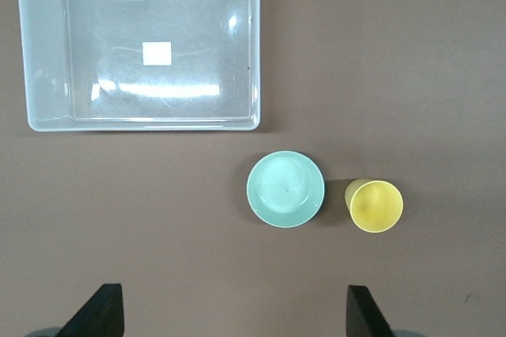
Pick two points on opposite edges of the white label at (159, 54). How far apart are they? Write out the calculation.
True span ≈ 4.5 cm
Opposite edges: (142, 54), (171, 54)
Span in the image = 171 − 142 = 29 px
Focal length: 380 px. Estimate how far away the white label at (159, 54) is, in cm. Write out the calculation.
Distance = focal length × true span ÷ span in the image = 380 × 4.5 ÷ 29 = 59.0 cm
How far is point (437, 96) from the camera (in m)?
0.606
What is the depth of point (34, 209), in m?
0.635
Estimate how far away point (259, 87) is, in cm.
59.8
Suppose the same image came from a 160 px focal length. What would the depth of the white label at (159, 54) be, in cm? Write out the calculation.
Distance = focal length × true span ÷ span in the image = 160 × 4.5 ÷ 29 = 24.8 cm
